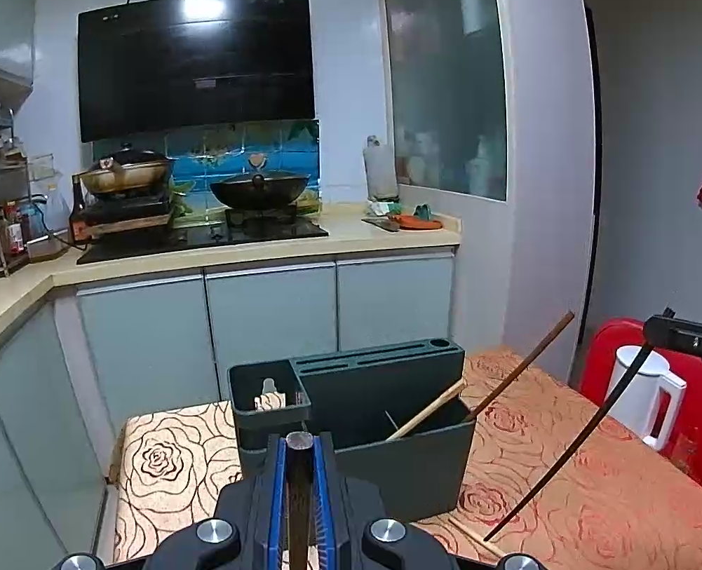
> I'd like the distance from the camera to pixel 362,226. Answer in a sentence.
Pixel 362,226 is at a depth of 1.44 m.
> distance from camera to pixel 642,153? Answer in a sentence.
Pixel 642,153 lies at roughly 1.87 m from the camera.
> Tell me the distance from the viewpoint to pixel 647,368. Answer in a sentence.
Along the camera's viewing axis, pixel 647,368 is 0.74 m out.
